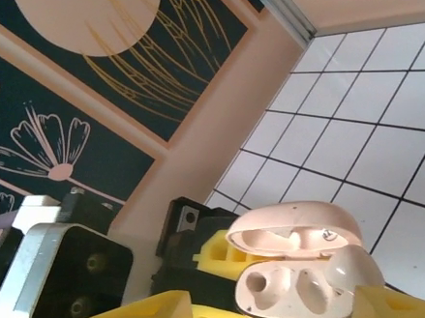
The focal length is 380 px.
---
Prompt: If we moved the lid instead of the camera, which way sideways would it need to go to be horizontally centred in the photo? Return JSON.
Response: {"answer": "left"}

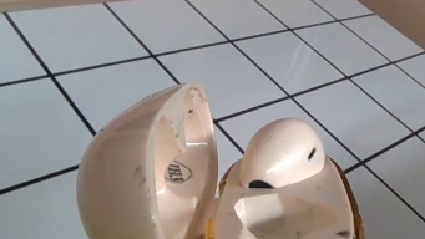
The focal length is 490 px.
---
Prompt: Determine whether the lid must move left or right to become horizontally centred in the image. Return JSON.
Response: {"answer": "right"}

